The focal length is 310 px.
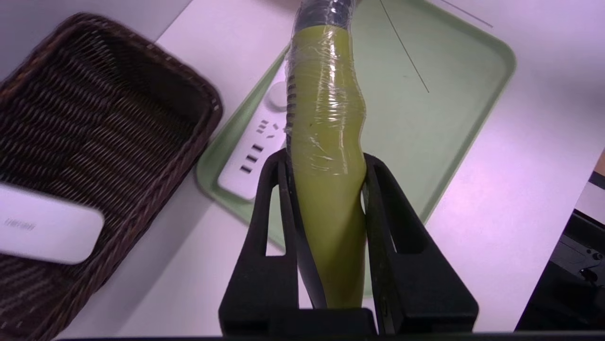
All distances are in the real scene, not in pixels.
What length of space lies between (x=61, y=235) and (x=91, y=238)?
1.09 inches

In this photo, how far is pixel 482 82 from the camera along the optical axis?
1.308ft

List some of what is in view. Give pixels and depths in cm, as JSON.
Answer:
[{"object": "dust brush", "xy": [327, 141], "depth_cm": 10.0}]

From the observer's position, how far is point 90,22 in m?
0.315

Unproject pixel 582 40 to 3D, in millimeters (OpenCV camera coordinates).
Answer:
(379, -179, 409)

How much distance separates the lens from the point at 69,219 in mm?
322

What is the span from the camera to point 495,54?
1.336 feet

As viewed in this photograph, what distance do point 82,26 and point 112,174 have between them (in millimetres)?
167

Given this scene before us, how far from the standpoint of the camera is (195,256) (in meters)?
0.363

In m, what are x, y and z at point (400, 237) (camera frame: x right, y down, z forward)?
(0.028, 0.018, 0.086)

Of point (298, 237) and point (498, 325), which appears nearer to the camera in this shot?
point (298, 237)

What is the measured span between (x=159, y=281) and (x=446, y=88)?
433mm

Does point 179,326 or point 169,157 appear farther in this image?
point 169,157

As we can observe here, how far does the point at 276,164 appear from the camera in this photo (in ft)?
0.362

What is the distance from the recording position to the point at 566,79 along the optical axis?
39.7cm

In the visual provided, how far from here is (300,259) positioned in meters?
0.108

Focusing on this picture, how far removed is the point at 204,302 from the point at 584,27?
24.08 inches

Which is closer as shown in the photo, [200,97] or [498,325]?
[200,97]
